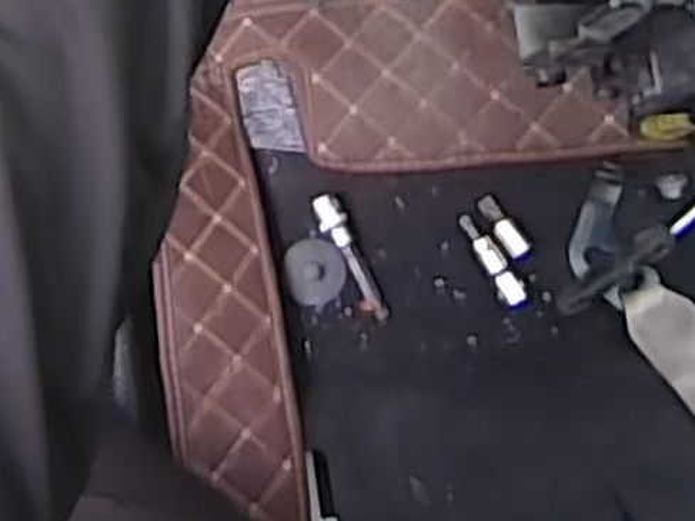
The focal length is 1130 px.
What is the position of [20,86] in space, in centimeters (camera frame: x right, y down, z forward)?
(-9.1, -4.8, 30.7)

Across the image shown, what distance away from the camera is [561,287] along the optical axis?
0.803 metres

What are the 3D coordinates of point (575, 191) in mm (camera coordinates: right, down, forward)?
(158, -48, 806)

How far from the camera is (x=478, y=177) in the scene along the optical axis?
2.677 feet

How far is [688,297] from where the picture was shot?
2.593 ft

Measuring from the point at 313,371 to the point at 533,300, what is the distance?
0.534 ft

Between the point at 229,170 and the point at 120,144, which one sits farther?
the point at 229,170

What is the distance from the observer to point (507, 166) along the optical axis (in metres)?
0.812

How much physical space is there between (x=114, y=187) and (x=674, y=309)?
54.8 cm

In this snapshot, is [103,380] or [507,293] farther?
[507,293]

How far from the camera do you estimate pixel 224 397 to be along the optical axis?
0.777 m

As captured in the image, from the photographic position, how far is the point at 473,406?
786mm

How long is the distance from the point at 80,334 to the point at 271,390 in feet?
1.531

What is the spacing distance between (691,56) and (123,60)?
15.9 cm

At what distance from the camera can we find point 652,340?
2.577 ft

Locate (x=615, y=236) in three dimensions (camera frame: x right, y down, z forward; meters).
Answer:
(0.183, -0.017, 0.796)

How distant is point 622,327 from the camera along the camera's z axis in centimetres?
79.7

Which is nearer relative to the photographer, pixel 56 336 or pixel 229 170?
pixel 56 336

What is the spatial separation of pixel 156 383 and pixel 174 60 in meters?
0.459

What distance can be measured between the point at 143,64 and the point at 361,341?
1.670ft

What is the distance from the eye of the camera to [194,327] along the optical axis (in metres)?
0.776
